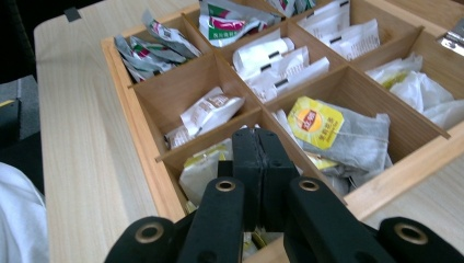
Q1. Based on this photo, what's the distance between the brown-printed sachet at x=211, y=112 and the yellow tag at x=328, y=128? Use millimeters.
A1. 79 millimeters

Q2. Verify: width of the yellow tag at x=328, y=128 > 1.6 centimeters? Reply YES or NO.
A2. YES

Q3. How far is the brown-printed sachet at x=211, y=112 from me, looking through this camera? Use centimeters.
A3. 16.9 centimeters

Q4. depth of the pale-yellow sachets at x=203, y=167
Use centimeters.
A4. 14.1 centimeters

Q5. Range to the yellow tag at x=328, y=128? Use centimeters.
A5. 15.0 centimeters

